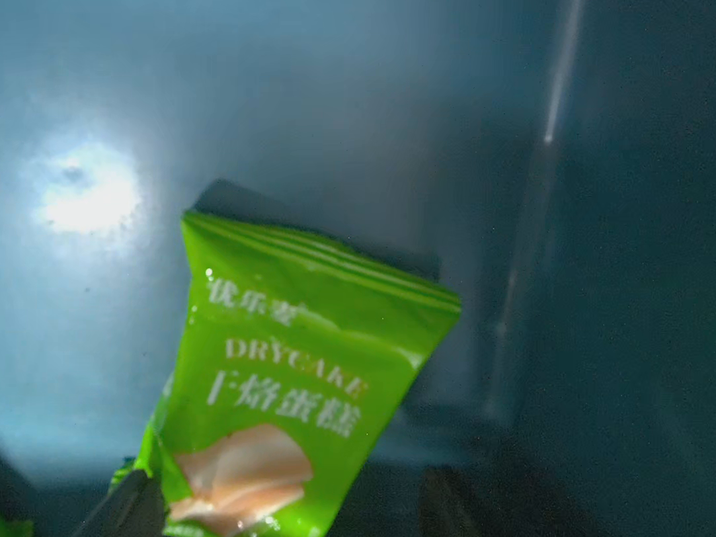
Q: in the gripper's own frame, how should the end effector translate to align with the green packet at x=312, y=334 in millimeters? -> Left: 1 mm, up: 29 mm.
